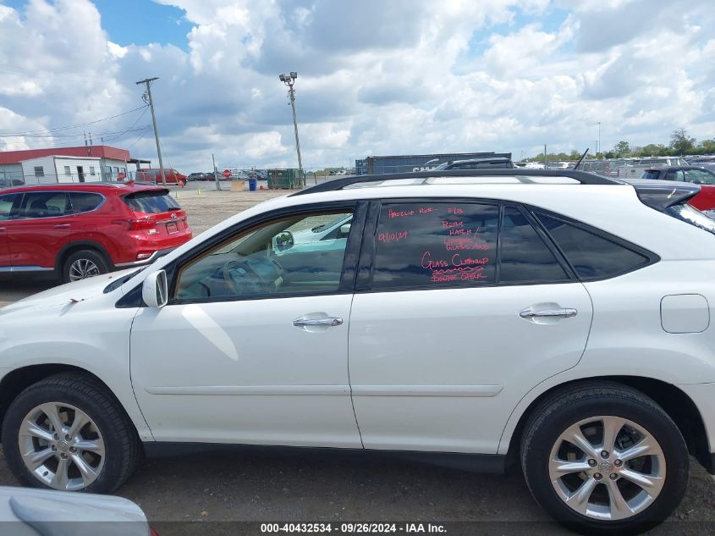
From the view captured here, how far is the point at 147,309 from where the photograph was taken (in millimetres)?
2896

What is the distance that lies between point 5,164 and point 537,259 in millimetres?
68149

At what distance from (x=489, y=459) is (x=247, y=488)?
1.41 m

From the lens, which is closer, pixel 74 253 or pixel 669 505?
pixel 669 505

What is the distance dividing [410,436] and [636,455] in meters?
1.04

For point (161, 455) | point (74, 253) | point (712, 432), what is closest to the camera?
point (712, 432)

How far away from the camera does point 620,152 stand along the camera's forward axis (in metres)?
64.1

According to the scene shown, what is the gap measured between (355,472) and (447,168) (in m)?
11.5

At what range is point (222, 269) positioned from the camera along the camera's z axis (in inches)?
123

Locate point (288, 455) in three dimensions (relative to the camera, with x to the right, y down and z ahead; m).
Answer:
(-0.36, 0.99, 2.89)

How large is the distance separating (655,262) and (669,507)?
114 cm

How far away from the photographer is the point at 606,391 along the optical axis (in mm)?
2490

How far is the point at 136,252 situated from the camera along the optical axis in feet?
26.1

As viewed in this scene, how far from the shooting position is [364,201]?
2.90 meters

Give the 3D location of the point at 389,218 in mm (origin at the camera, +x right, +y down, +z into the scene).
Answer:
(168, -257, 2857)

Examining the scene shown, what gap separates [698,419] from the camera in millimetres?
2529

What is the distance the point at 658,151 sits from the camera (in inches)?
2601

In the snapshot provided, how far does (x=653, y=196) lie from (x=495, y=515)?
5.95 feet

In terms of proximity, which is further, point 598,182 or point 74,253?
point 74,253

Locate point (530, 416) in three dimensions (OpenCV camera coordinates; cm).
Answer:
(83, 71, 262)

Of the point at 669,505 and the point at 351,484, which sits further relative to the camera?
the point at 351,484

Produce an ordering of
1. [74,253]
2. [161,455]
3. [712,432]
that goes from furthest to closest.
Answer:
[74,253] > [161,455] > [712,432]

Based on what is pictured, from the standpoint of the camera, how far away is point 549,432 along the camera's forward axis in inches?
99.0
